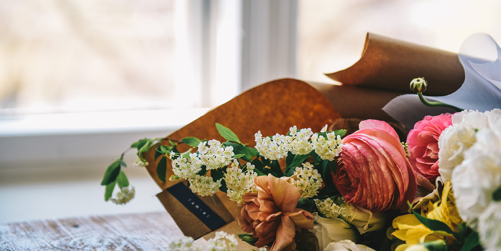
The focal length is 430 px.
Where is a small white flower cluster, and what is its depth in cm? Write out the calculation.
Location: (299, 143)
Edges: (256, 144), (340, 143)
Apparent size = √((340 − 256)² + (144 − 143)²) = 84 px
True size ≈ 7.0 cm
Depth = focal length × true size / apparent size = 430 × 7.0 / 84 = 35.8 cm
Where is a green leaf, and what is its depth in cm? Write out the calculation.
Location: (432, 223)
Edges: (407, 202), (454, 233)
Apparent size = √((454 − 407)² + (233 − 202)²) = 56 px
True size ≈ 3.9 cm
Depth = focal length × true size / apparent size = 430 × 3.9 / 56 = 29.9 cm
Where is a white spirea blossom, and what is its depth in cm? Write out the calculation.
Location: (239, 181)
Edges: (236, 203), (247, 162)
Apparent size = √((247 − 236)² + (203 − 162)²) = 42 px
True size ≈ 3.5 cm
Depth = focal length × true size / apparent size = 430 × 3.5 / 42 = 35.8 cm
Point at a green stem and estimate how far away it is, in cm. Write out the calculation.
Location: (436, 103)
Edges: (418, 96), (462, 110)
Apparent size = √((462 − 418)² + (110 − 96)²) = 46 px
True size ≈ 4.3 cm
Depth = focal length × true size / apparent size = 430 × 4.3 / 46 = 40.2 cm
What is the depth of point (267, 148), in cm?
36.1
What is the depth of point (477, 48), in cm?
44.5
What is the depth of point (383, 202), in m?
0.339
